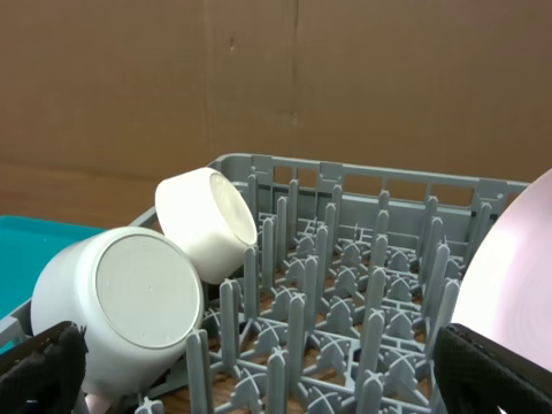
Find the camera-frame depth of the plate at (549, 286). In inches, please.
10.1 in
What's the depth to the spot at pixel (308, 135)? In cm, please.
60.5 cm
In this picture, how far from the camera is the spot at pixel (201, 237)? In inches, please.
12.8 in
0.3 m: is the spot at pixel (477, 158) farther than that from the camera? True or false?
true
